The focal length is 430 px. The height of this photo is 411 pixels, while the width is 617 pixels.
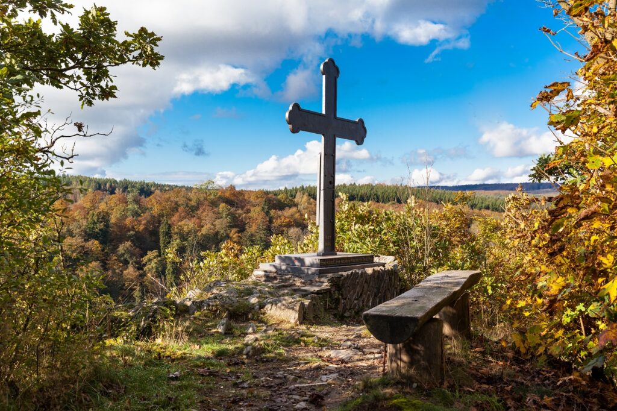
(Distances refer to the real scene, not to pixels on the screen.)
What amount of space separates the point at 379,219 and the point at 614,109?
735cm

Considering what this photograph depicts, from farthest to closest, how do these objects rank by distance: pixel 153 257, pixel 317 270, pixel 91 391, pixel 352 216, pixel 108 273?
pixel 153 257
pixel 352 216
pixel 317 270
pixel 108 273
pixel 91 391

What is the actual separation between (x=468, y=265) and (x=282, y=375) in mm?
5111

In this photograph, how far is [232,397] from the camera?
3.74 meters

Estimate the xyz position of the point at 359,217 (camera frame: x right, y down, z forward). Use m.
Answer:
(1.20, 0.28, 10.09)

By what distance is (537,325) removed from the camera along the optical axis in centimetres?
326

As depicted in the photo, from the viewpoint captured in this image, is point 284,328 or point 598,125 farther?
point 284,328

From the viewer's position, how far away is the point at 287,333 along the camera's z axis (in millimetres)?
5637

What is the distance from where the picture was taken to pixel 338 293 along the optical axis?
7.41 m

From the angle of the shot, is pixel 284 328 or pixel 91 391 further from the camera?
pixel 284 328

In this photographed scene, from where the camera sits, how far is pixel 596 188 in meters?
2.75

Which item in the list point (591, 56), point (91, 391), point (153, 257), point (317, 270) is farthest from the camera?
point (153, 257)

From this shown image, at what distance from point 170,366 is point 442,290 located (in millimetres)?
2800

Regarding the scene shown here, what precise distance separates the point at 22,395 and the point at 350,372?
277 centimetres

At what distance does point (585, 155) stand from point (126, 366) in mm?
4072

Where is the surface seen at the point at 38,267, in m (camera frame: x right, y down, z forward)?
(-1.93, 0.44, 3.05)

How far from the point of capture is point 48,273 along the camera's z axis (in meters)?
2.98

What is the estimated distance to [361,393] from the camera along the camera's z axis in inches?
140

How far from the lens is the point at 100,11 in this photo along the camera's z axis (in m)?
3.66

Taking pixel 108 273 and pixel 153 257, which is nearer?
pixel 108 273

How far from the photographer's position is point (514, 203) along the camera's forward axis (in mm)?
7555

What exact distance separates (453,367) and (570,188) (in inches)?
78.9

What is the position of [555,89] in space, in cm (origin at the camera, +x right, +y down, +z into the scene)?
(154, -72, 267)
